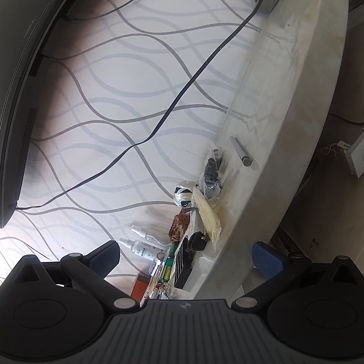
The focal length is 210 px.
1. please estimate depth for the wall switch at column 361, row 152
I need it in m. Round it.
0.15
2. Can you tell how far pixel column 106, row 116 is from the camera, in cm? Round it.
50
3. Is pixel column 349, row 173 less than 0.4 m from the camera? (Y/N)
Y
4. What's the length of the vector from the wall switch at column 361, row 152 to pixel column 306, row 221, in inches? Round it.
5
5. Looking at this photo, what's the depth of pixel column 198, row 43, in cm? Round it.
43
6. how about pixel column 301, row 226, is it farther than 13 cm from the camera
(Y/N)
Y
